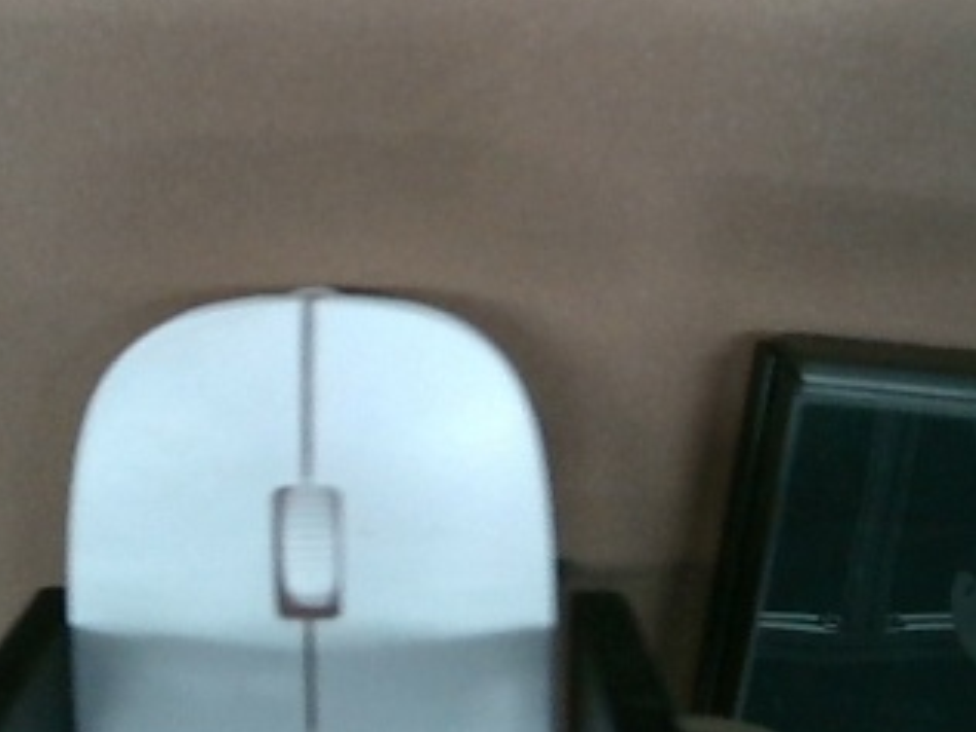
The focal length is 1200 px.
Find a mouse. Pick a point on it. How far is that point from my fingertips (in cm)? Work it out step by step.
Where the fingertips would meet: at (329, 691), depth ≈ 16.4 cm
Mouse: at (316, 579), depth ≈ 13.7 cm
Ahead = object depth − fingertip depth = 13.7 − 16.4 = -2.7 cm
Right of the fingertips ≈ 0.0 cm
Down from the fingertips ≈ -2.3 cm
Total distance = √(ahead² + right² + down²) = √((-2.7)² + 0.0² + (-2.3)²) = 3.5 cm
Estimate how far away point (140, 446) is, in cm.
13.7
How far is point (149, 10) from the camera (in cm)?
14.1
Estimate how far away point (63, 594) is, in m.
0.151
